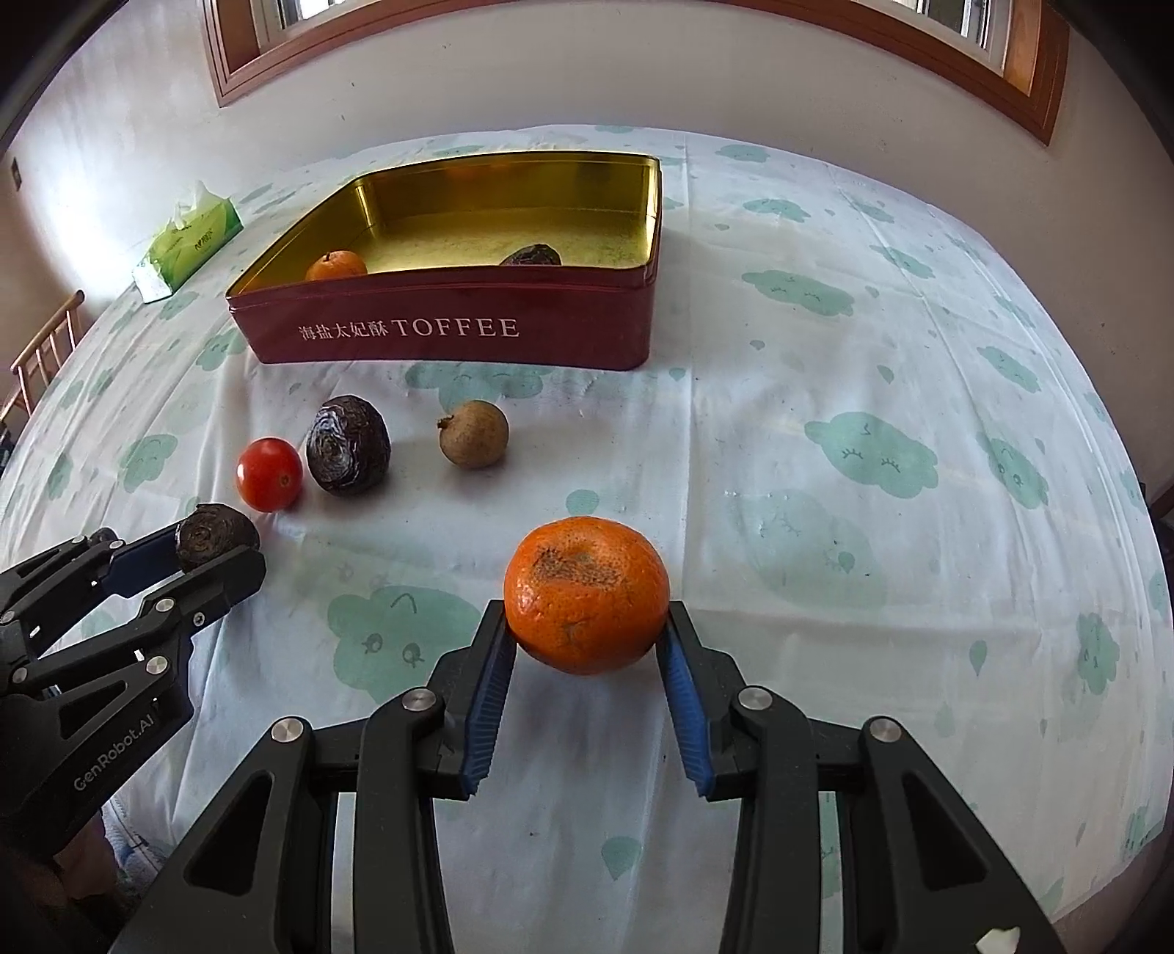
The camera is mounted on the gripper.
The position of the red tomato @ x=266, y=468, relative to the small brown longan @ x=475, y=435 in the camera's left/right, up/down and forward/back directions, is 8.7 cm left, 1.0 cm down and 0.8 cm back.
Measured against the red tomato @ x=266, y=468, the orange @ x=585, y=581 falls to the right in the image.
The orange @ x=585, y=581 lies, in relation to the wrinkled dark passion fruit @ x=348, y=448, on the right side of it in the image.
